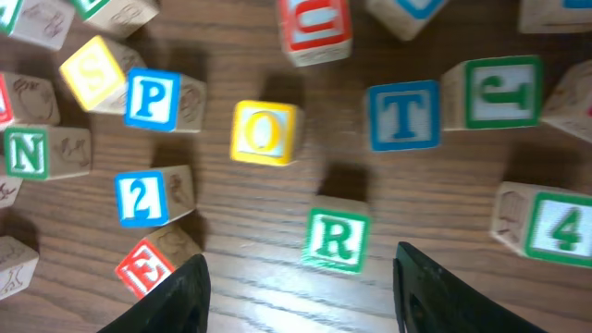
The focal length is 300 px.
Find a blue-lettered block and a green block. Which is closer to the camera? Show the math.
Blue-lettered block: at (401, 103), depth ≈ 13.5 cm
Green block: at (25, 140), depth ≈ 17.1 cm
Compare the depths: 13.5 < 17.1
Closer to the camera: blue-lettered block
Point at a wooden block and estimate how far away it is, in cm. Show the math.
Pixel: (95, 69)
Edges: (83, 108), (113, 42)
Apparent span = √((113 - 83)² + (108 - 42)²) = 72 px
Actual span ≈ 4.0 cm
Distance from the camera = focal length × actual span / apparent span = 300 × 4.0 / 72 = 16.7 cm
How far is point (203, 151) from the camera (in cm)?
18.6
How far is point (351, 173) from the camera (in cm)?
17.1
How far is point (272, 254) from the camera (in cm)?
18.4
